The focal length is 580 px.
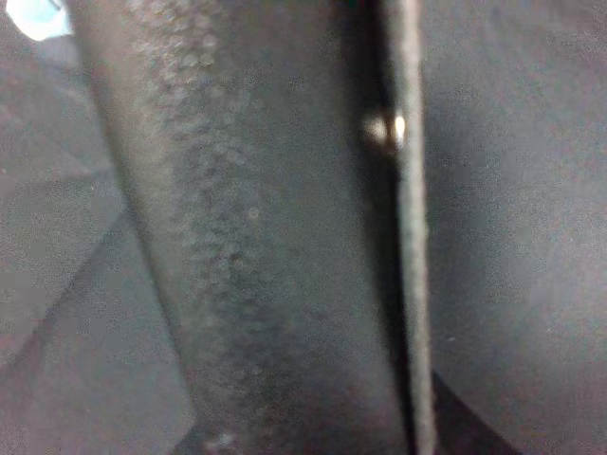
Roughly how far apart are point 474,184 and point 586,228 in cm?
6.2

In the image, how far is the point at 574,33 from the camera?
274 millimetres

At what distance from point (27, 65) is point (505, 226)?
0.246 metres

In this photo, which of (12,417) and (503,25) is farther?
(12,417)

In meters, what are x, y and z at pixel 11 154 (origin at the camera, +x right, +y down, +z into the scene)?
(-0.143, -0.036, 0.285)

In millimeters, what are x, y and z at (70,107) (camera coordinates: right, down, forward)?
(-113, -58, 281)

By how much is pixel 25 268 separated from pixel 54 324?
3.3 centimetres

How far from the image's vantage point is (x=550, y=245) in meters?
0.297

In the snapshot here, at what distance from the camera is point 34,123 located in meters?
0.282

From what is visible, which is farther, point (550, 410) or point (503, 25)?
point (550, 410)

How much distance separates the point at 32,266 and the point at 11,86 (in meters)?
0.089

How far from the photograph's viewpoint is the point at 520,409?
0.317 m

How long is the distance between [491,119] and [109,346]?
0.745 ft

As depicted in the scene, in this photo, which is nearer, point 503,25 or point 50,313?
point 503,25

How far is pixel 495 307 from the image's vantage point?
11.97 inches

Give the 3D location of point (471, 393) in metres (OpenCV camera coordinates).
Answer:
(0.090, 0.090, 0.315)

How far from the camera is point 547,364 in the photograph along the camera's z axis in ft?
1.022

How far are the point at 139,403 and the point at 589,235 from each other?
25.1cm

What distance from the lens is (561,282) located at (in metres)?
0.301

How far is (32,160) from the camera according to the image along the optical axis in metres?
0.286

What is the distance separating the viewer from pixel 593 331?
30.7cm
